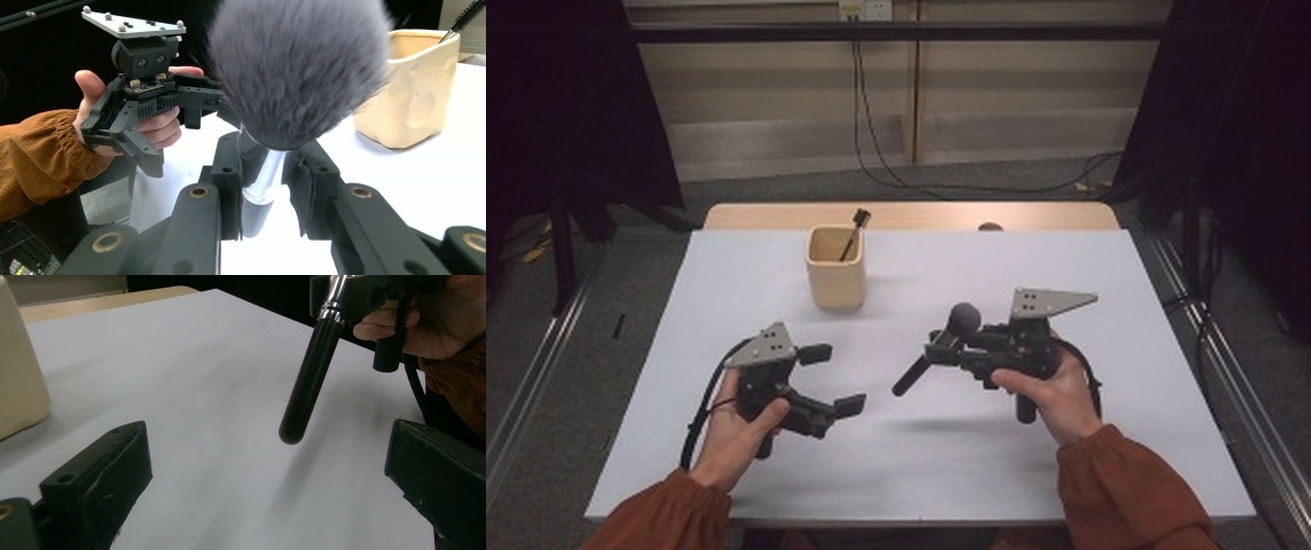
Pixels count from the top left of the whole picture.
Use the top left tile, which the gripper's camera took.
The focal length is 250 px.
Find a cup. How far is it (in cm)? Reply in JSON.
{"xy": [408, 86], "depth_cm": 23.7}
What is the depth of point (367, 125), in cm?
29.9
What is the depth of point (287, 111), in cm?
6.1
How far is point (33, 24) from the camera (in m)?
0.789
